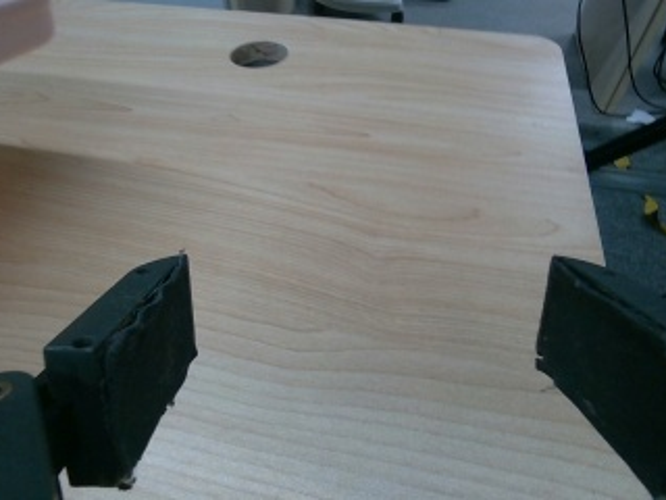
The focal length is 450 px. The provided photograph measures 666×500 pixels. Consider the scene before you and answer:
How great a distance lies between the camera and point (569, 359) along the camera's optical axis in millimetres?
85

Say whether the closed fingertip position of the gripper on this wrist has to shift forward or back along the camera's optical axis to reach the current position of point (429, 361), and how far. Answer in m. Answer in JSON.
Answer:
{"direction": "forward", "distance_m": 0.090}

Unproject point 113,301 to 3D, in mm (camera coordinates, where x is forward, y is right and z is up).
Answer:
(76, -37, -9)

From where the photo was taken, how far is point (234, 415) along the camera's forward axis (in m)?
0.186

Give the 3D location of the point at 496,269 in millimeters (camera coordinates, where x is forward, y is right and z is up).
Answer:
(239, 86, -10)

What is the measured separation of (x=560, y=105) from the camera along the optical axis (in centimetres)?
34.8

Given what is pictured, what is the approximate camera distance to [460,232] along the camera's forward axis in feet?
0.843

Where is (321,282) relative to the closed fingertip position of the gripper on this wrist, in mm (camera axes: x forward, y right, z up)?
(121, -13, -10)

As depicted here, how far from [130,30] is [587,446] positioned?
516 millimetres

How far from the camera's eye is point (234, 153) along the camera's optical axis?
31.0cm

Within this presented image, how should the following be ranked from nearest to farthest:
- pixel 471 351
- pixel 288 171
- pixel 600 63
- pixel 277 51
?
pixel 471 351 < pixel 288 171 < pixel 277 51 < pixel 600 63

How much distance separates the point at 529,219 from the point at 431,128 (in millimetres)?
105

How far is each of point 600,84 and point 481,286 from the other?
1.804 meters

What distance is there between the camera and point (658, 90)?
1.591 m

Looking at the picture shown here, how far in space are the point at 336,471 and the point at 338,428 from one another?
0.66 inches

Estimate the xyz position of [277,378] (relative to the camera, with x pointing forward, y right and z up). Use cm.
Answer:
(19.8, -2.4, -5.6)

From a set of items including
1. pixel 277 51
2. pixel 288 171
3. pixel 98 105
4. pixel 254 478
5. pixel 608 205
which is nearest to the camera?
pixel 254 478

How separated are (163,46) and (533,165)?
13.83 inches

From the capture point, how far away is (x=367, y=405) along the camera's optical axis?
0.189 metres

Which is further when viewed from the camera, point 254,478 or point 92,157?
point 92,157

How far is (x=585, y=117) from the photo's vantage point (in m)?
1.606

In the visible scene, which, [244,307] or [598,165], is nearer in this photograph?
[244,307]

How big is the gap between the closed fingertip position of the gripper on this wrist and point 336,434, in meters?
0.097

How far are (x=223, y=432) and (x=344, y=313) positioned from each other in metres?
0.076

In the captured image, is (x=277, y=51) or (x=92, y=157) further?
(x=277, y=51)

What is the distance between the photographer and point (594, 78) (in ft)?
5.668

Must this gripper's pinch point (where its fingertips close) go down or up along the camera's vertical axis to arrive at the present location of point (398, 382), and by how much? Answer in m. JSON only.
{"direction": "down", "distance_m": 0.051}
